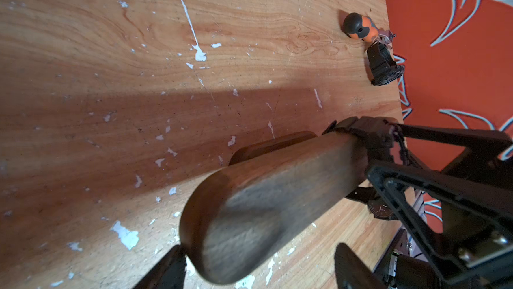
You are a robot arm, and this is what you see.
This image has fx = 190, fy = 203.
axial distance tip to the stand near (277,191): 1.5 centimeters.
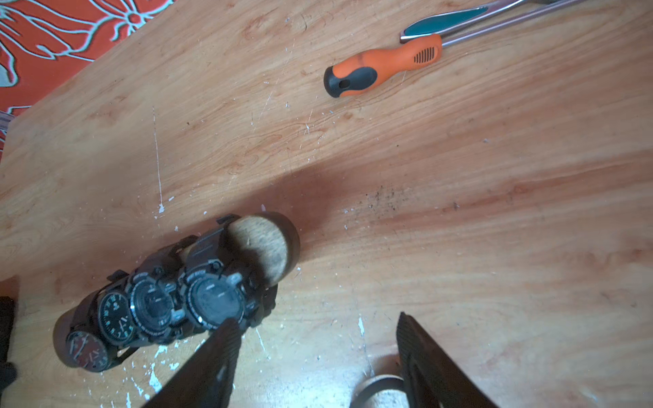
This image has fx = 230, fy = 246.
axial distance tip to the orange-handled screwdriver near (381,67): 18.2 centimeters.
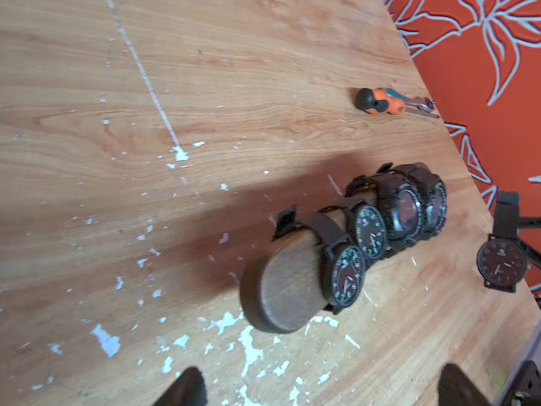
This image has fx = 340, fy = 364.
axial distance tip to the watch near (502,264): 19.5 centimeters.
